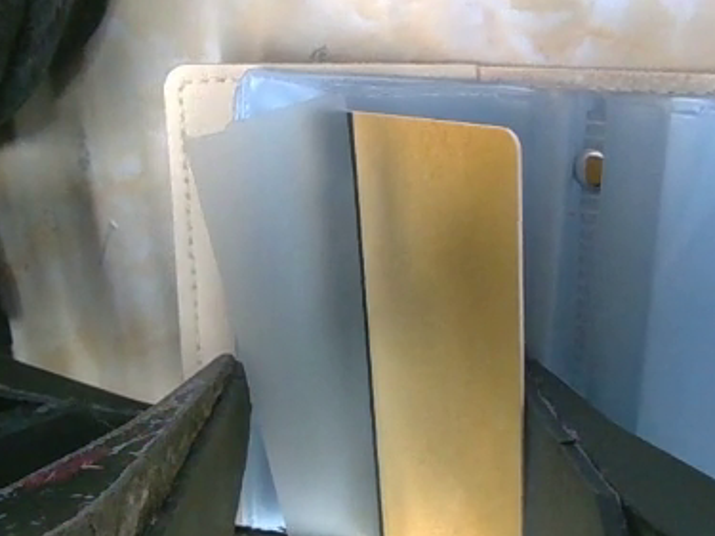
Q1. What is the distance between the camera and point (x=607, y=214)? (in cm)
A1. 13.2

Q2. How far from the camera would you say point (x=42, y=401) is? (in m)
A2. 0.157

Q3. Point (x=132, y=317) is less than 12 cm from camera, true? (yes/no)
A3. No

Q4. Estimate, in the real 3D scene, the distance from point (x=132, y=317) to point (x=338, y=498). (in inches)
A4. 3.5

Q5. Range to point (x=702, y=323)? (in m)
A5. 0.127

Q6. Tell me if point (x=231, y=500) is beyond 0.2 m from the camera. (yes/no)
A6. No

